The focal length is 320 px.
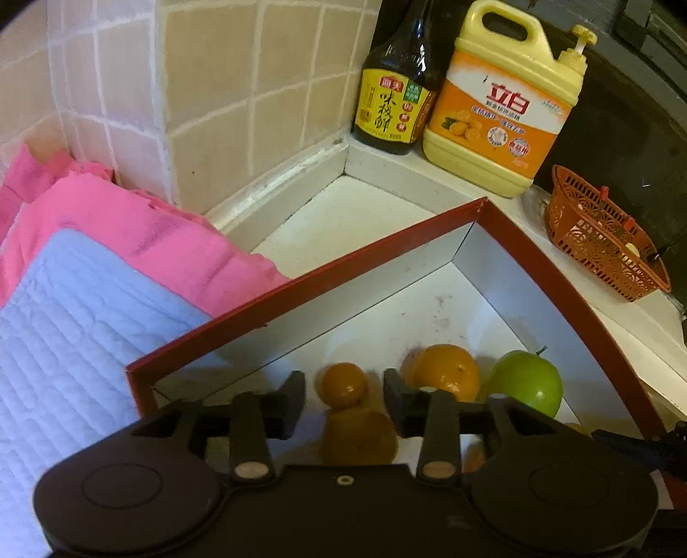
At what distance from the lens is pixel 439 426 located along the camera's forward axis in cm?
7.8

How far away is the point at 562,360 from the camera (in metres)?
0.180

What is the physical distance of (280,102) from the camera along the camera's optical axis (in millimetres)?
218

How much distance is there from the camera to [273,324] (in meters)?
0.149

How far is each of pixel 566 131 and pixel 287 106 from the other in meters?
0.339

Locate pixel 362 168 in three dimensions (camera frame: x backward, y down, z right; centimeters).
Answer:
(-37.0, -16.1, 2.2)

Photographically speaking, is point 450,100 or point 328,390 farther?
point 450,100

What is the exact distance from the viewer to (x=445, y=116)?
30.3 cm

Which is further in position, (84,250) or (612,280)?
(612,280)

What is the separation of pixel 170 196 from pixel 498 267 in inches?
8.86

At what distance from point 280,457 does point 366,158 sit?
13.11 inches

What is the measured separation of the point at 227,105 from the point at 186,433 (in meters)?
0.196

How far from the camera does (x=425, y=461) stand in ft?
0.206

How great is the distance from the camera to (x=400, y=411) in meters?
0.107

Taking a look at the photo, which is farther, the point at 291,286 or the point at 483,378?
the point at 483,378

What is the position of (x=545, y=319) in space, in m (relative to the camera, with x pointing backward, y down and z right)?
(-0.183, 0.013, 0.134)

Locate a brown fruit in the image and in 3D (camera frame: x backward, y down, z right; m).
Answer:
[357, 436], at (-0.137, 0.063, 0.006)

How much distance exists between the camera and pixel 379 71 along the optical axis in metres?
0.278
